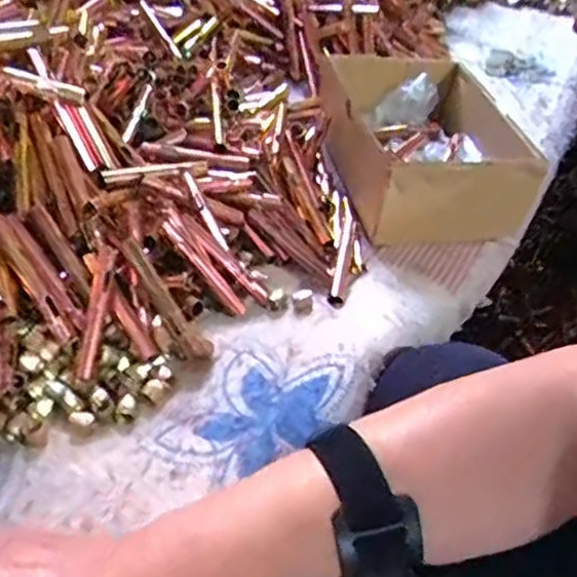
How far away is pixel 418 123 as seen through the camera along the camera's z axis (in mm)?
594

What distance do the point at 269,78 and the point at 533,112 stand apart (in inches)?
10.94

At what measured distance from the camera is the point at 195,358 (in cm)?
40.2

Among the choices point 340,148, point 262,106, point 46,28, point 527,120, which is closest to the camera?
point 46,28

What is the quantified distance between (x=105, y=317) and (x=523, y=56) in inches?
23.32

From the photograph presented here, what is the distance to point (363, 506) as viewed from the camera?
27.0 centimetres

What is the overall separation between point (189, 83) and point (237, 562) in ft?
1.328

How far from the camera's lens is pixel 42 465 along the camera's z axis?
1.160 feet

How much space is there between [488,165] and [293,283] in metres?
0.165

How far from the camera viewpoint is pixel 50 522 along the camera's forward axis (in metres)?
0.325

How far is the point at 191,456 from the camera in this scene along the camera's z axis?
354mm

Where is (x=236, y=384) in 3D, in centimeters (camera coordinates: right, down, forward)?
(-3.1, 5.8, 39.4)

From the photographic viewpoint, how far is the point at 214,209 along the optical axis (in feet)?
1.596

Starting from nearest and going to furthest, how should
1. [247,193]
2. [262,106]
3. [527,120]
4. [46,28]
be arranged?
1. [46,28]
2. [247,193]
3. [262,106]
4. [527,120]

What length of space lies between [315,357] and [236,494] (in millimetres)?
136

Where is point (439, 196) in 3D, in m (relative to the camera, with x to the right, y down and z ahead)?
(0.114, -0.069, 0.490)

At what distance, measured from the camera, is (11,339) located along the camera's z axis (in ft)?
1.235

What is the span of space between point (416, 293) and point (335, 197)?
4.67 inches

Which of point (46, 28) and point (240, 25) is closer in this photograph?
point (46, 28)

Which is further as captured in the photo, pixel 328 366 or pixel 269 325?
pixel 269 325

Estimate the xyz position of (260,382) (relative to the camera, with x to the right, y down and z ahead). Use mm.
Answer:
(-17, 57, 394)

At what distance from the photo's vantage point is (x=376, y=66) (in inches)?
22.44
